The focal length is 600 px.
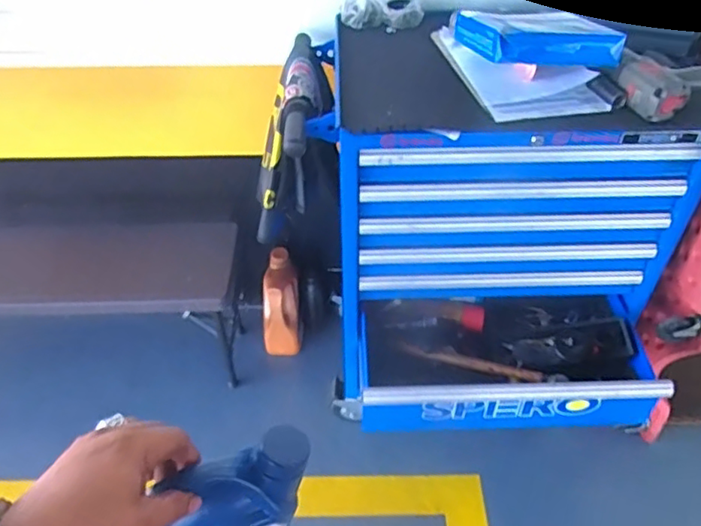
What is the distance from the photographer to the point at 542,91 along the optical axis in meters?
1.064

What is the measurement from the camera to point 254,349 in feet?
6.149

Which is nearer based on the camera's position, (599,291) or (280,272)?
(599,291)

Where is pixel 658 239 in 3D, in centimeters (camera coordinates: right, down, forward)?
(60.5, -4.5, 117.0)

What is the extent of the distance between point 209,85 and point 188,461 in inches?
60.96

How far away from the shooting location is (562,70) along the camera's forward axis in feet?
3.561

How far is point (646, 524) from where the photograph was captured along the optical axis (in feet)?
4.978

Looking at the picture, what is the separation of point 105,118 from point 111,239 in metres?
0.482

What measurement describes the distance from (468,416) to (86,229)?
150.2 centimetres

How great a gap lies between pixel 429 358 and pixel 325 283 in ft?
1.955

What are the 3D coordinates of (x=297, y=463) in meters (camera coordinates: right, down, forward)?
(-0.040, 0.152, 0.446)

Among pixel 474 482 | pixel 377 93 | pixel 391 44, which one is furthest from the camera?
pixel 474 482

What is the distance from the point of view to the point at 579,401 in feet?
3.897

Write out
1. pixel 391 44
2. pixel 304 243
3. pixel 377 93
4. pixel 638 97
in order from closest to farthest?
pixel 638 97, pixel 377 93, pixel 391 44, pixel 304 243

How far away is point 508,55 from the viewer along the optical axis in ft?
3.215

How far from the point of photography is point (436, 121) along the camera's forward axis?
1.041 meters

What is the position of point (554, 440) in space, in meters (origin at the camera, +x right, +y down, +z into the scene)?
(0.576, 0.502, 1.666)

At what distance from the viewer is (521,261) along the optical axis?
125.5 centimetres

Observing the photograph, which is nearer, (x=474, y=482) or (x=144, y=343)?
(x=474, y=482)

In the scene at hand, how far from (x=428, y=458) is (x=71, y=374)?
114.5 cm

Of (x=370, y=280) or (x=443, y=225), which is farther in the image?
(x=370, y=280)

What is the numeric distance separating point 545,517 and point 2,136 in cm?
187.5

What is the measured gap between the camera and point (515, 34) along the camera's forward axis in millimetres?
981
